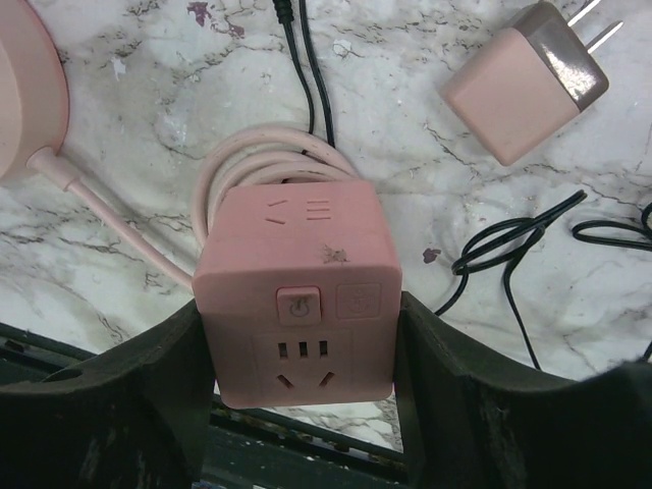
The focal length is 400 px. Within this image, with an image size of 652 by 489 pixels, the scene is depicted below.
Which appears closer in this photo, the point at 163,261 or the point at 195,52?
the point at 195,52

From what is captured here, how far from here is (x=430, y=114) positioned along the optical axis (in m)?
0.18

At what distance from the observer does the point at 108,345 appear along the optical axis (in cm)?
25.0

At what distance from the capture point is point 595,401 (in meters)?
0.04

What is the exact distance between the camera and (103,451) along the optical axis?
63mm

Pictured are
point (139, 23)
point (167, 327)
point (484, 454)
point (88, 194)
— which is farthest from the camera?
point (88, 194)

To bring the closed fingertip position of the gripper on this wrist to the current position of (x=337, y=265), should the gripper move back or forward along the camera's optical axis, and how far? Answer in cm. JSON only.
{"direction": "back", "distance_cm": 3.9}

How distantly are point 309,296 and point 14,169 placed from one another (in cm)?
15.6

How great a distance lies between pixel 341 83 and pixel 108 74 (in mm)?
107

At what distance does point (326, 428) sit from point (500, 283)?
0.15 m

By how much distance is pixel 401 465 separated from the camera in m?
0.28

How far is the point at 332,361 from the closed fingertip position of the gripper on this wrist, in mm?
29

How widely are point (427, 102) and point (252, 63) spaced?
0.257 ft

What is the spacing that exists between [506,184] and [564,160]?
0.03 meters

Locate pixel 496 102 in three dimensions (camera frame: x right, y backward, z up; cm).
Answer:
(6.2, -14.7, 5.4)

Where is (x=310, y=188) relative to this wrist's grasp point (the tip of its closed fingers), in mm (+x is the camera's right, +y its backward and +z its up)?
(-1, -2, 41)

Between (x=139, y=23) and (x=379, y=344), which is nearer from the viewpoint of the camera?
(x=379, y=344)

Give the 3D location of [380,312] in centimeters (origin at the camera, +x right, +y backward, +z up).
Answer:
(1.5, -11.8, -1.9)

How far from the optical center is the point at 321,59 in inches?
6.71

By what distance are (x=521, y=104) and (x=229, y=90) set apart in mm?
121

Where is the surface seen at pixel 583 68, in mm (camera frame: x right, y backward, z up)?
(90, -139, 63)

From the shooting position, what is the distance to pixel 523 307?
0.21m

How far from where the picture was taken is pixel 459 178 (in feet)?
0.61

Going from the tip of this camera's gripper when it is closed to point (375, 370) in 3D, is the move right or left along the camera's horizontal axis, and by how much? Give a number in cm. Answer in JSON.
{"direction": "right", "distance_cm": 2.1}

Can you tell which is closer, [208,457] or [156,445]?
[156,445]

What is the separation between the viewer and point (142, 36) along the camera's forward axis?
173 millimetres

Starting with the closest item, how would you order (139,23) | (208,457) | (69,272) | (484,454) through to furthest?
(484,454) < (139,23) < (69,272) < (208,457)
